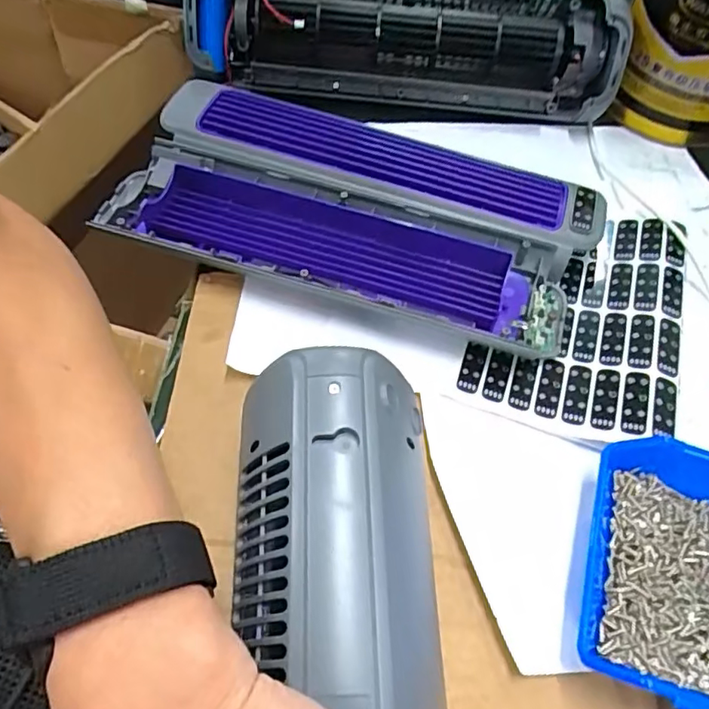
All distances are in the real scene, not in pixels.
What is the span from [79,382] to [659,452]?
0.261 meters

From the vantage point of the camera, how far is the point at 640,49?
414mm

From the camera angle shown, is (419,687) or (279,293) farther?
(279,293)

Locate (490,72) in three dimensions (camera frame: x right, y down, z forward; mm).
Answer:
(103, -214, 437)

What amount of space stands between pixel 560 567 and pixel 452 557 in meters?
0.053

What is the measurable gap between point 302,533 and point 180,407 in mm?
126

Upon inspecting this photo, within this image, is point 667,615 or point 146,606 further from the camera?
point 667,615

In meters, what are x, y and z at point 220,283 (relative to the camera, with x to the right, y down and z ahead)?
(-0.081, -0.043, 0.350)

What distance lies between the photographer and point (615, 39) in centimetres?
41.3

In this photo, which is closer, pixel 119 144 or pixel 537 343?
pixel 537 343

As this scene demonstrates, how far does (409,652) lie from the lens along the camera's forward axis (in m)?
0.208

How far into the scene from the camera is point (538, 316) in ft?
1.116

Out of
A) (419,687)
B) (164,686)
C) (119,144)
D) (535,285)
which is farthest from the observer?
(119,144)

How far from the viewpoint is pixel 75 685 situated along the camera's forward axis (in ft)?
0.530

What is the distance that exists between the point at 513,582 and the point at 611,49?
37.2 centimetres

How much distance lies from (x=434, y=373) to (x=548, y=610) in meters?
0.131

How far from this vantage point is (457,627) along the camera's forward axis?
0.885 ft

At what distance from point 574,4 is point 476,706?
0.444 metres

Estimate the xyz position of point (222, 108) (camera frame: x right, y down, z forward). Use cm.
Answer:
(-8.6, -16.0, 37.7)

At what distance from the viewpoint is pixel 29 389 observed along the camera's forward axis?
202mm

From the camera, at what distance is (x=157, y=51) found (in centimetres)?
68.8

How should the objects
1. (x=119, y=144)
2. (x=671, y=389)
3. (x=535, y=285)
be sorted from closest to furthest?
(x=671, y=389)
(x=535, y=285)
(x=119, y=144)

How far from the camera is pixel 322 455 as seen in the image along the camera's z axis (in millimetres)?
226
